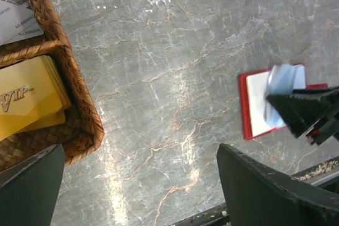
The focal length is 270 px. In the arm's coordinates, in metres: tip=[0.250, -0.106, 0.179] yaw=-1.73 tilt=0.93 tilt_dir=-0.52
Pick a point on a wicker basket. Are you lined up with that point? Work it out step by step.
Wicker basket: pixel (82, 94)
Where the gripper would land, going straight down: (94, 134)
Offset right in the picture ≈ -0.010 m
Offset up in the picture ≈ 0.035 m
Picture right, in the arm's axes = (cos(yaw), sin(yaw)) = (cos(-1.73), sin(-1.73)) = (-0.159, -0.987)
Picture up, in the arm's axes = (-sin(yaw), cos(yaw)) = (0.987, -0.159)
Move = offset right · picture right + offset up · picture up = -0.010 · (-0.159, -0.987) + 0.035 · (0.987, -0.159) = (0.036, 0.004) m
New position = tip + move = (0.250, -0.106) + (0.036, 0.004) = (0.286, -0.102) m
Length of the move = √(0.036² + 0.004²) = 0.036 m
Lined up (within 0.02 m)? 0.036 ≥ 0.02, so no
